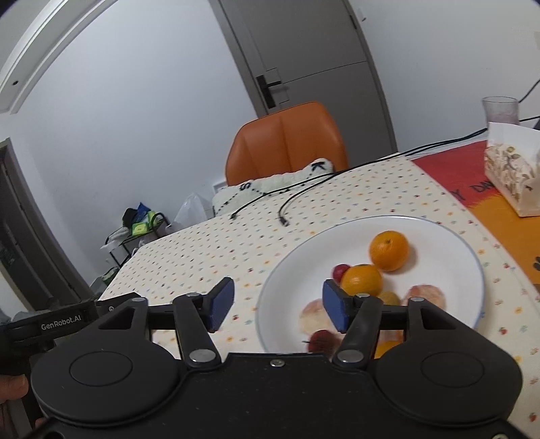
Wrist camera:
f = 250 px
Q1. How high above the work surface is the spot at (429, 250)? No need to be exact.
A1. 2 centimetres

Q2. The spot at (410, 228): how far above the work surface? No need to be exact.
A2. 3 centimetres

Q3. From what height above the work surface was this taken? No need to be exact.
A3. 20 centimetres

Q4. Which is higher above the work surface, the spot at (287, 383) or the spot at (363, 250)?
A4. the spot at (287, 383)

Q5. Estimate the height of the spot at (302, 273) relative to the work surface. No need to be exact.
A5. 2 centimetres

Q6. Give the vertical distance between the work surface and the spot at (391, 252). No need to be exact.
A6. 3 centimetres

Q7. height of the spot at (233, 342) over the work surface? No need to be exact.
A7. 0 centimetres

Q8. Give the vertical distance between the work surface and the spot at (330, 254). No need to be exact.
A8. 2 centimetres

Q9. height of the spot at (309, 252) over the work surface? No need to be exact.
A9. 3 centimetres

